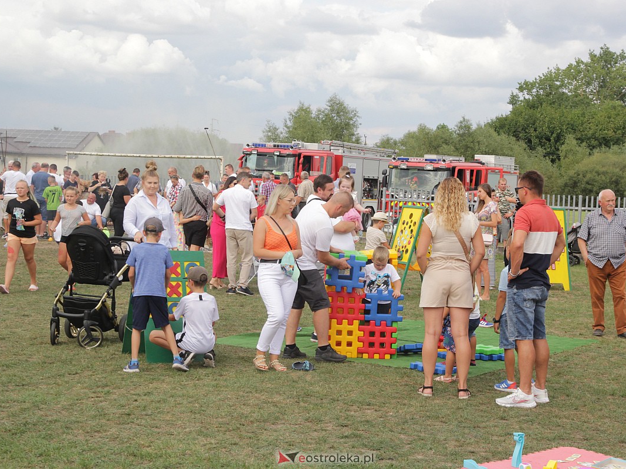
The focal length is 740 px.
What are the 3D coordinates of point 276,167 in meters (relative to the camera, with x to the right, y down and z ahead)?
(-1.29, -2.36, 26.20)

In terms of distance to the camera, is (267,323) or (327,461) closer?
(327,461)

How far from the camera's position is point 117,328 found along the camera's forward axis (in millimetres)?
8326

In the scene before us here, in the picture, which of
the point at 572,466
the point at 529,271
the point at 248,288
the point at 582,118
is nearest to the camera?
the point at 572,466

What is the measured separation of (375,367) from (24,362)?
138 inches

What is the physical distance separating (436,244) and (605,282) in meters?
4.41

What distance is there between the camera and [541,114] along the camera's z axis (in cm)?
6611

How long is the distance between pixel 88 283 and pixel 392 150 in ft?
87.7

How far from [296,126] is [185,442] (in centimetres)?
6319

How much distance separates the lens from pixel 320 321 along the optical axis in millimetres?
7656

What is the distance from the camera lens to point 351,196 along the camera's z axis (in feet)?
25.4

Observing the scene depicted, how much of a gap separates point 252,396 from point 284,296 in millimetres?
1212

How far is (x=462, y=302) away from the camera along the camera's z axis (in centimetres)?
650

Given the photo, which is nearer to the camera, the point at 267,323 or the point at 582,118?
the point at 267,323

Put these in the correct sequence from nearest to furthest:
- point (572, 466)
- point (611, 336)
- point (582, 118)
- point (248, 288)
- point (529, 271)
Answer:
point (572, 466), point (529, 271), point (611, 336), point (248, 288), point (582, 118)

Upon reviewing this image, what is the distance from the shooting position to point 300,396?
6385mm

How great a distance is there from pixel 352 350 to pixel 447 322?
1359 millimetres

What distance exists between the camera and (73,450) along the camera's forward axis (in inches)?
190

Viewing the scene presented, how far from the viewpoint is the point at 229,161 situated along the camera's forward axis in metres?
46.6

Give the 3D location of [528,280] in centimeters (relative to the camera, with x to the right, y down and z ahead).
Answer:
(187, 40, 640)

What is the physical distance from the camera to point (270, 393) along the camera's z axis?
6433 mm

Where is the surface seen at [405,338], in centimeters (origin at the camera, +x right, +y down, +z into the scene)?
(118, 132, 937)

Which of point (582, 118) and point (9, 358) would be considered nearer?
point (9, 358)
